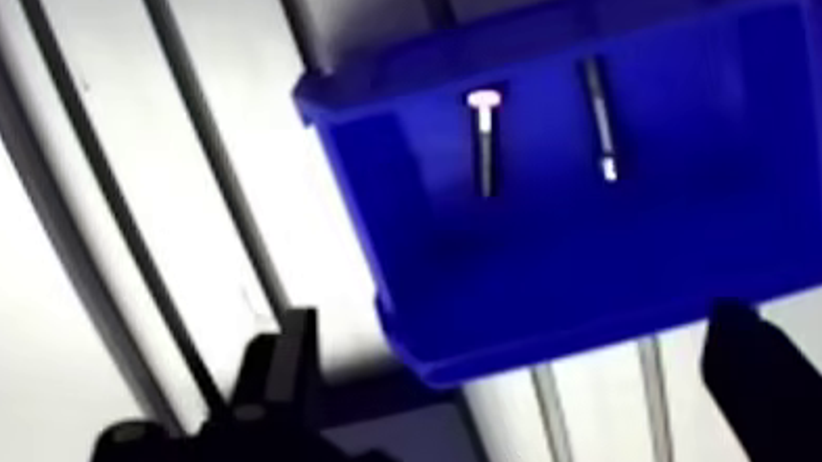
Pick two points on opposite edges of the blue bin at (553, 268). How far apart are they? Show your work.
Physical size ~ 11.6 cm
Edges: (549, 3), (641, 336)
Apparent size = sqrt((641 - 549)**2 + (336 - 3)**2) = 345 px
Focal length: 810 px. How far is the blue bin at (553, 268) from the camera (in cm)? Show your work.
Depth = focal length * physical size / apparent size = 810 * 11.6 / 345 = 27.2 cm
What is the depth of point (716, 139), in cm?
29.2
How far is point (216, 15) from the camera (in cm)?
28.6
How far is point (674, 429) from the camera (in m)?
0.362
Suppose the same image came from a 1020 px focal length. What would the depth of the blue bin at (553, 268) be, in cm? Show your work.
Depth = focal length * physical size / apparent size = 1020 * 11.6 / 345 = 34.3 cm
